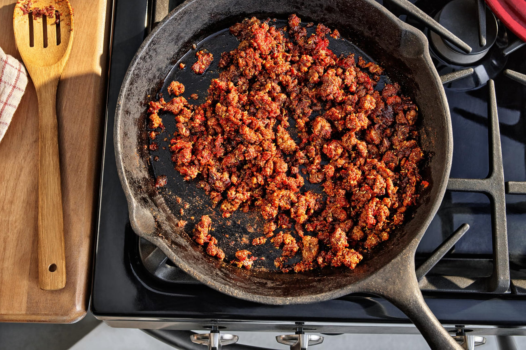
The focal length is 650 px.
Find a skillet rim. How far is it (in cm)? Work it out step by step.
Pixel: (237, 291)
Edges: (116, 160), (451, 146)
Apparent size = √((451 − 116)² + (160 − 146)²) = 335 px
True size ≈ 29.9 cm
Depth = focal length × true size ÷ apparent size = 650 × 29.9 ÷ 335 = 58.0 cm
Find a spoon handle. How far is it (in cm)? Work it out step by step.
Pixel: (50, 193)
Edges: (48, 80), (52, 288)
Apparent size = √((52 − 48)² + (288 − 80)²) = 208 px
True size ≈ 20.0 cm
Depth = focal length × true size ÷ apparent size = 650 × 20.0 ÷ 208 = 62.5 cm
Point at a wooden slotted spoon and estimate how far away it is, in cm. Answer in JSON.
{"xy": [46, 71], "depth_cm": 64.9}
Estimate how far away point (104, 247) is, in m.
0.63
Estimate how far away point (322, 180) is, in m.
0.66
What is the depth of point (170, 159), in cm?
66.8
